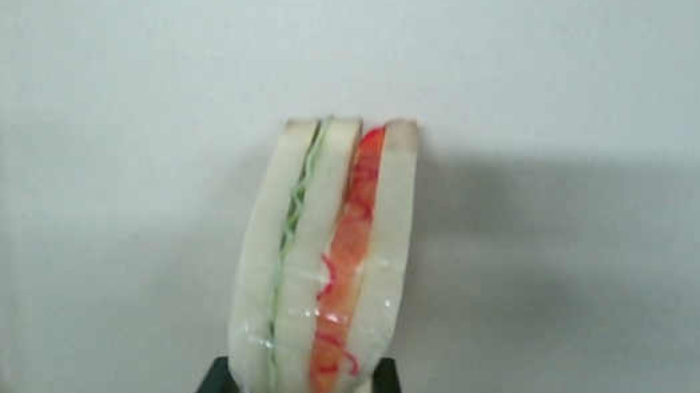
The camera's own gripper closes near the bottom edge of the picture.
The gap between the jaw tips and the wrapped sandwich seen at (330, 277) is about 4 cm.
